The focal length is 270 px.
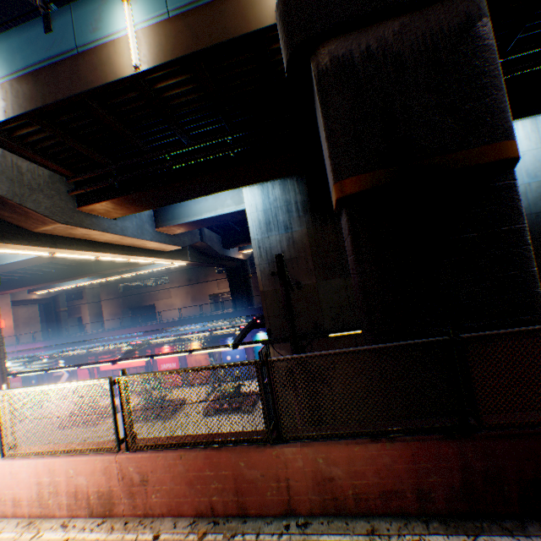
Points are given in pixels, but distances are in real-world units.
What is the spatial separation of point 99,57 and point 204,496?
10363 millimetres

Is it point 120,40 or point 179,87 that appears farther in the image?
point 179,87

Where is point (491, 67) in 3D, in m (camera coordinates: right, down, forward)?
(3.98, -3.66, 4.87)

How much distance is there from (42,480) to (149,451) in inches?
84.0

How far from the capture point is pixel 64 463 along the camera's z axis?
15.0ft

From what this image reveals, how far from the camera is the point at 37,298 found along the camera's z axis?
1599 inches

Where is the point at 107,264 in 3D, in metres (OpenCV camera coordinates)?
(-18.25, -0.71, 30.34)

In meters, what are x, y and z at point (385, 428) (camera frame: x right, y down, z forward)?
(1.52, 2.09, 3.56)

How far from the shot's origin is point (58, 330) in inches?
1720

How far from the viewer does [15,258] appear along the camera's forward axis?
1886 cm

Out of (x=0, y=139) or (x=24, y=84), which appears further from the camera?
(x=0, y=139)

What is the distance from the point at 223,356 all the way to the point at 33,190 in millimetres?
22202

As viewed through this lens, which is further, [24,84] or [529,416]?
[24,84]

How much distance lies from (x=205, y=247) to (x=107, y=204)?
519 inches

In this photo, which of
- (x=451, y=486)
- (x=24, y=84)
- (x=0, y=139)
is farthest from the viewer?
(x=0, y=139)

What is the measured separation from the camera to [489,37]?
4910mm

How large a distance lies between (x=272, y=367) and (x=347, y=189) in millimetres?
3630

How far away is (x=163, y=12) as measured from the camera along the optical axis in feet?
22.7

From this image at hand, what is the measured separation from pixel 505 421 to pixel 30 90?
41.9ft

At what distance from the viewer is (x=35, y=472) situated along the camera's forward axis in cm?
467

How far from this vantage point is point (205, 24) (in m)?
6.72

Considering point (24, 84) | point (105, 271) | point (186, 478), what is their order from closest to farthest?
point (186, 478), point (24, 84), point (105, 271)

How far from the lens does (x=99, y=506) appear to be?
4.41 metres
